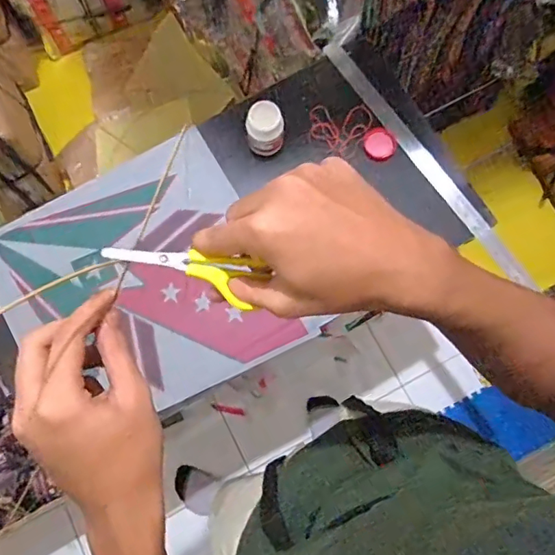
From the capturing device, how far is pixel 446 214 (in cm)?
83.0

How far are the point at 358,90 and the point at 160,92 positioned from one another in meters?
0.929

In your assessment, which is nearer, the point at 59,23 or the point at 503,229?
the point at 59,23

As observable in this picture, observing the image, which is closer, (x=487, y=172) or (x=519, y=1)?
(x=519, y=1)

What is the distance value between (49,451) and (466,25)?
119.7cm

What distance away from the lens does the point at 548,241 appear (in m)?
1.699

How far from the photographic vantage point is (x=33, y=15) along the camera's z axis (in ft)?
5.032

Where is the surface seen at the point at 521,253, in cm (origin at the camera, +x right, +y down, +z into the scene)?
(87.9, -8.5, 182.5)

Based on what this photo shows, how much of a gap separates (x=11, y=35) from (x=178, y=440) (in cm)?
140.0

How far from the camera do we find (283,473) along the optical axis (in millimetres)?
562

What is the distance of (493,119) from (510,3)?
0.556 m

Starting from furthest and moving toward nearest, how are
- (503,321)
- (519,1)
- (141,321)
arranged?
(519,1), (141,321), (503,321)

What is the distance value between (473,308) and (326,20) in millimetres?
725

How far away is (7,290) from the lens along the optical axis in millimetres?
817

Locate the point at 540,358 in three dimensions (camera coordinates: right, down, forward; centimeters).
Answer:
(18.8, 5.8, 36.1)

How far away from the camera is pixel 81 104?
1836mm

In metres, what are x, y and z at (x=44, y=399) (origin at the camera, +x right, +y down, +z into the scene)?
(-0.131, 0.069, 0.288)

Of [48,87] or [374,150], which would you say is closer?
[374,150]

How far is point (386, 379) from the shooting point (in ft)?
4.927

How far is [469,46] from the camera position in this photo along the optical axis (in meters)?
1.204

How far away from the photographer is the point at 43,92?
5.785ft

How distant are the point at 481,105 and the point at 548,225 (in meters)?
0.451

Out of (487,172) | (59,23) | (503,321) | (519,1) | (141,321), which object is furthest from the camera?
(487,172)
